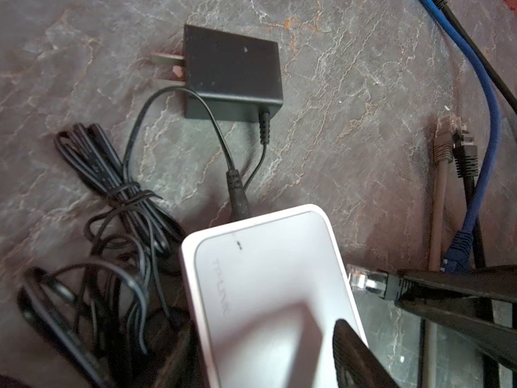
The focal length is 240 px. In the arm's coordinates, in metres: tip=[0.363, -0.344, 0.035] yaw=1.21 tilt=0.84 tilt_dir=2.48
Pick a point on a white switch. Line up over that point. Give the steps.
White switch: pixel (269, 288)
Going straight down, the gripper lands at: (261, 336)
Error right in the image ~ 0.002 m
Error up in the image ~ 0.017 m
Image right, in the arm's axes = (cos(yaw), sin(yaw)) = (cos(1.21), sin(1.21)) = (0.353, 0.936)
Image up, in the arm's axes = (-sin(yaw), cos(yaw)) = (-0.936, 0.353)
Move = error right * image right + error up * image up = 0.002 * (0.353, 0.936) + 0.017 * (-0.936, 0.353) = (-0.015, 0.008) m
New position = tip + move = (0.363, -0.344) + (-0.015, 0.008) = (0.348, -0.336) m
Length of the move = sqrt((-0.015)**2 + 0.008**2) = 0.017 m
Lined up to begin with (within 0.02 m)? 0.017 < 0.02, so yes
